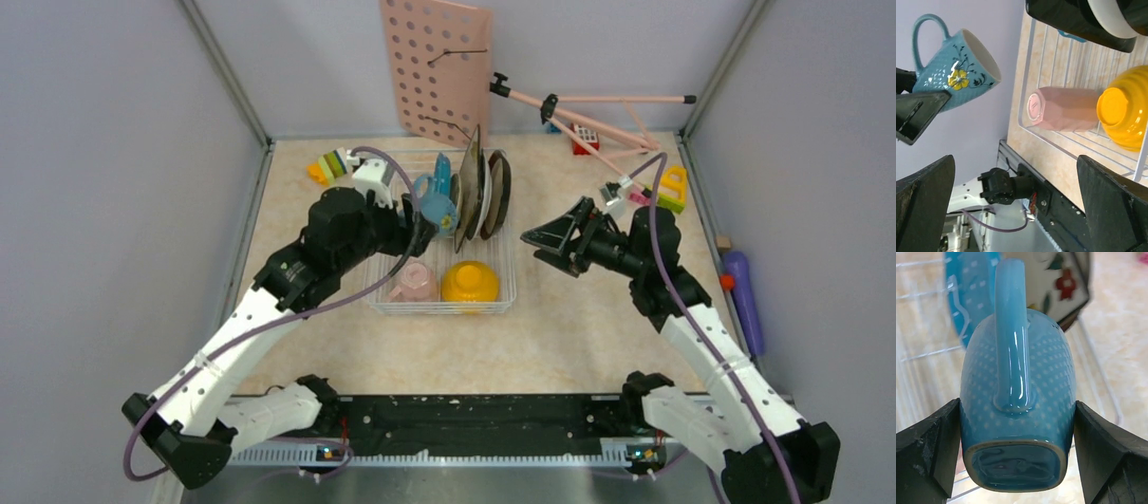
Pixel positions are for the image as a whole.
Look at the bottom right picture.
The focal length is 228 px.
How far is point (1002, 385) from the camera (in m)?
0.100
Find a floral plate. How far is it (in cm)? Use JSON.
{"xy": [1059, 283], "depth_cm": 27.2}
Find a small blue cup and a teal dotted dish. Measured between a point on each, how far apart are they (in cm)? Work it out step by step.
Small blue cup: at (1017, 404), depth ≈ 9.9 cm
Teal dotted dish: at (969, 289), depth ≈ 34.3 cm
Gap in the image plane ≈ 16.4 cm
Depth gap = 34.3 - 9.9 = 24.4 cm
Total distance = √(gap in the image plane² + depth gap²) = √(16.4² + 24.4²) = 29.4 cm
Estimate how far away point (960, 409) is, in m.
0.121
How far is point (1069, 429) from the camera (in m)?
0.116
